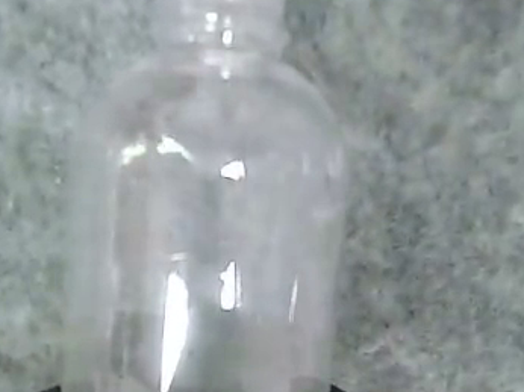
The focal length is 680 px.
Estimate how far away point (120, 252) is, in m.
0.113
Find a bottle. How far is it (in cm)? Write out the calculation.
Position in the image: (208, 171)
Endpoints: (67, 290), (334, 296)
Size in the image = √((334 − 67)² + (296 − 290)²) = 267 px
Real size ≈ 4.7 cm
Distance from the camera = focal length × real size ÷ size in the image = 680 × 4.7 ÷ 267 = 12.0 cm
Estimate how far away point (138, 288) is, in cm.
11.4
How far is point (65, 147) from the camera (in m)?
0.116
